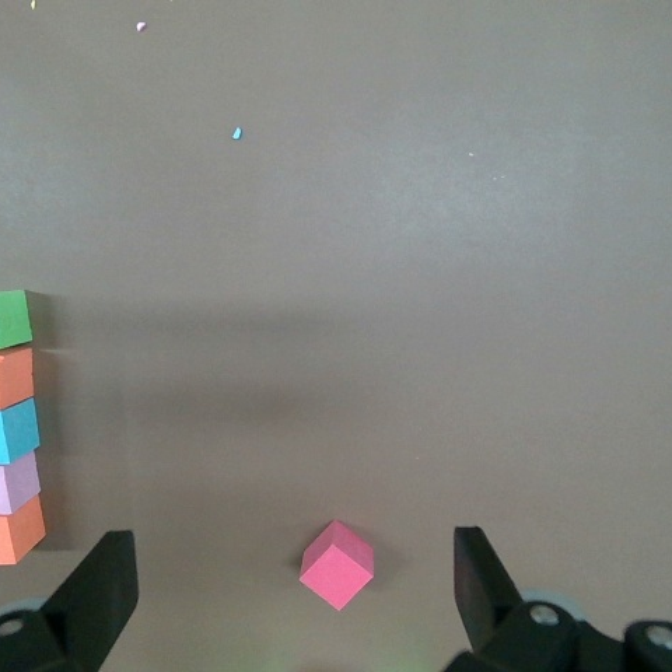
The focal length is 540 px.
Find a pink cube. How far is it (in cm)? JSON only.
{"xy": [336, 566], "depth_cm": 59.6}
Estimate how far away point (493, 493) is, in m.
0.634
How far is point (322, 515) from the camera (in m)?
0.651
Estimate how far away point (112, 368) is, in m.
0.634
